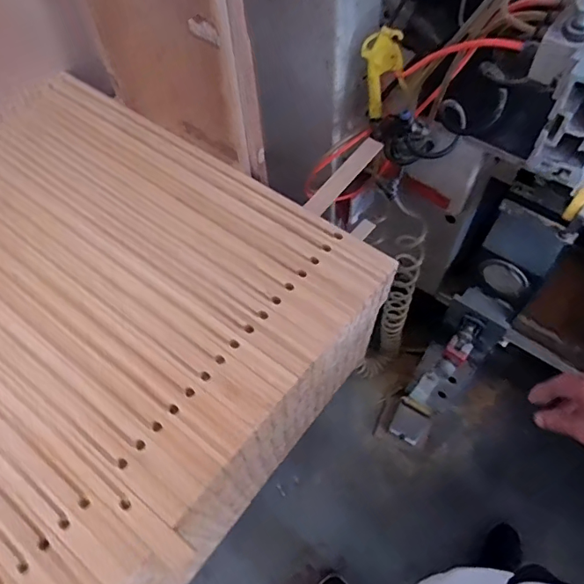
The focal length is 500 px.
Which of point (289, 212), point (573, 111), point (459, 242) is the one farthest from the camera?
point (459, 242)

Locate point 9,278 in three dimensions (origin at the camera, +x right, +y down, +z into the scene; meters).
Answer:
(-0.363, -0.017, 0.640)

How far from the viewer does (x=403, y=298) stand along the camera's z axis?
120.3 centimetres

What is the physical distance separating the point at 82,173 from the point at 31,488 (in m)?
0.442

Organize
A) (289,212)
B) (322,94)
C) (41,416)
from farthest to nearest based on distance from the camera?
(322,94)
(289,212)
(41,416)

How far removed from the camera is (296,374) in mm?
554

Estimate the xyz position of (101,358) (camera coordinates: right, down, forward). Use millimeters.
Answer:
(-220, 77, 576)

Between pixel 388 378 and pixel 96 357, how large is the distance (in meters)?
1.121

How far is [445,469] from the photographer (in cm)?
141.9

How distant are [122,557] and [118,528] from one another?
0.026 metres

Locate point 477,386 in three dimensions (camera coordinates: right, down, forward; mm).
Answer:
(537, 274, 1448)

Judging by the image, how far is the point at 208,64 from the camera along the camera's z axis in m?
0.591

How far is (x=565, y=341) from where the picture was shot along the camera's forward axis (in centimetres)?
125.0

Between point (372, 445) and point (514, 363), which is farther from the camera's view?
point (372, 445)

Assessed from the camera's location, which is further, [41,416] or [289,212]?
[289,212]

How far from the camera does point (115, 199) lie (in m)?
0.703

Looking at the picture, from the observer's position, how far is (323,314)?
1.940 ft

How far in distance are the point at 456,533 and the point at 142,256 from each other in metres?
1.184

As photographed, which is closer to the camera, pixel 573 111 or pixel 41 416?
pixel 573 111

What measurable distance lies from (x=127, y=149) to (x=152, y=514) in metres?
0.522

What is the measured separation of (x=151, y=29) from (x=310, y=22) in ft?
0.852

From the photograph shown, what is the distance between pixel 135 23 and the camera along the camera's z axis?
630 mm

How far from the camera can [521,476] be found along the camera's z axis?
4.451ft
